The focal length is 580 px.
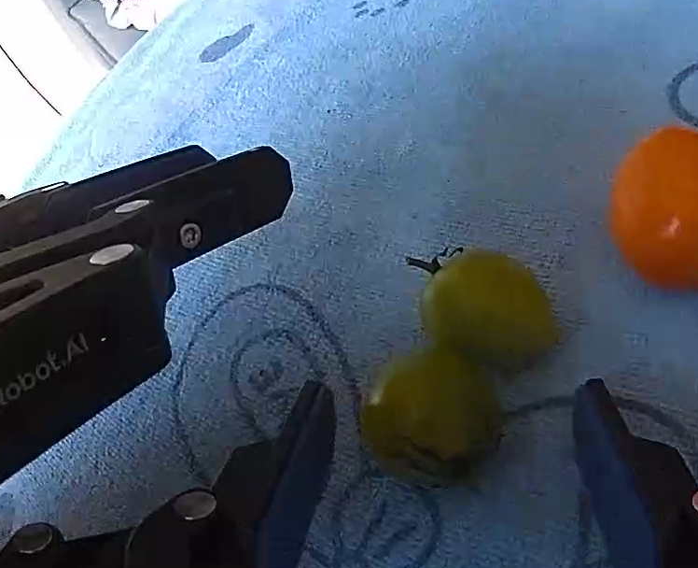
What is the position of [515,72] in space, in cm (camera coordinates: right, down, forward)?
(5.9, -7.7, 19.3)

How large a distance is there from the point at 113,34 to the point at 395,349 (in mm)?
1658

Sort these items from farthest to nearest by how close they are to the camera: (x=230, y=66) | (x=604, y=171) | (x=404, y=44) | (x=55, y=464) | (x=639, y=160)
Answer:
1. (x=230, y=66)
2. (x=404, y=44)
3. (x=55, y=464)
4. (x=604, y=171)
5. (x=639, y=160)

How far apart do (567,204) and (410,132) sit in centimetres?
6.7

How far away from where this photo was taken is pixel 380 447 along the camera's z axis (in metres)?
0.119

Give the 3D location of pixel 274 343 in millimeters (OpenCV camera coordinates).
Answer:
(-22, 17, 168)

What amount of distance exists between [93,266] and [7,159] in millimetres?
1811

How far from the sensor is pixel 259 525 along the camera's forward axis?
0.245 ft

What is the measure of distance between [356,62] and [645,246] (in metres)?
0.163

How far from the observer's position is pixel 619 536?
0.250ft

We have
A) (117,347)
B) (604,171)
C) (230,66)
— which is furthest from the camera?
(230,66)

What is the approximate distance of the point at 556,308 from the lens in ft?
0.450

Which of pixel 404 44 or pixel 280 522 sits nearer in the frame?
pixel 280 522

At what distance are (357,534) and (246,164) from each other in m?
0.090

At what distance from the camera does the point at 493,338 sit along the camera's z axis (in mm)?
124

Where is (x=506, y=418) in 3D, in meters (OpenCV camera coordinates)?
(0.036, 0.032, 0.127)

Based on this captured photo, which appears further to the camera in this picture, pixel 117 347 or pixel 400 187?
pixel 400 187

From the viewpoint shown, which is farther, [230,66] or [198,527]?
[230,66]

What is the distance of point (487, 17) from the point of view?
22.1 centimetres

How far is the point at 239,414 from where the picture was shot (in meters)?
0.159

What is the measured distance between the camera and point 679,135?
0.377 feet

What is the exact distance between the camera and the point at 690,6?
0.179m

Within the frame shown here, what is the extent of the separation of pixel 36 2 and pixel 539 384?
5.996 feet
